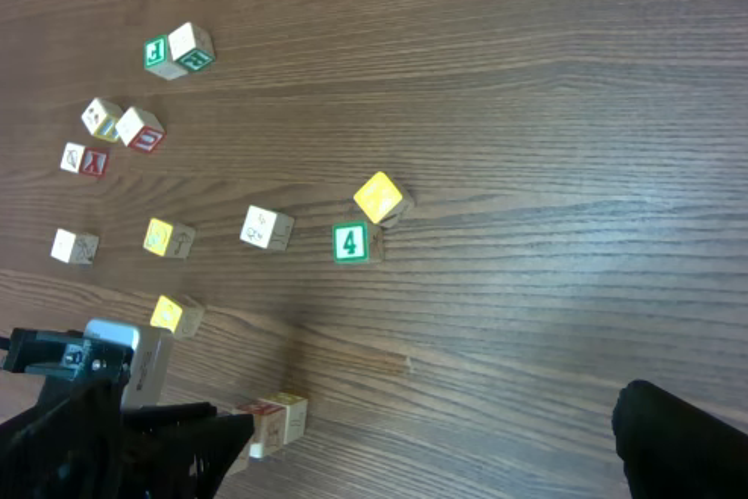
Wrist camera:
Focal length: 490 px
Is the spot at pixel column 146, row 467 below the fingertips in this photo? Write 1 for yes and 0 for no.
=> 1.
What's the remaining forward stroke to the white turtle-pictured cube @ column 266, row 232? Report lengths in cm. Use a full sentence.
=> The along-axis distance from the fingertips to the white turtle-pictured cube @ column 266, row 232 works out to 29.7 cm.
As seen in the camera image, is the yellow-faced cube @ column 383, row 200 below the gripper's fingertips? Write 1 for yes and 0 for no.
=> 0.
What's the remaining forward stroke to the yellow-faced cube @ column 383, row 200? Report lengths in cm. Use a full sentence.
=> The along-axis distance from the fingertips to the yellow-faced cube @ column 383, row 200 works out to 27.1 cm.
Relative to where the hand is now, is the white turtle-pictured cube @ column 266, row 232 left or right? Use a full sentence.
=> Relative to my fingers, the white turtle-pictured cube @ column 266, row 232 is on my left.
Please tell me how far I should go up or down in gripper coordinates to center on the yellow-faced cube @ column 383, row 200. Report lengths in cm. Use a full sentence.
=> The up/down move of the end effector in its own frame that lines it up with the yellow-faced cube @ column 383, row 200 is 6.7 cm down.
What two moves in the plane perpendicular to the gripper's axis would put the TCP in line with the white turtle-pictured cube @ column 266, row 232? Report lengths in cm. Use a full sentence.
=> The sideways and vertical offset from the gripper's axis to the white turtle-pictured cube @ column 266, row 232 is 9.7 cm left and 10.6 cm down.
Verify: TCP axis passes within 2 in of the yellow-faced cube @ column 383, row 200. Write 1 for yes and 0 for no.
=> 0
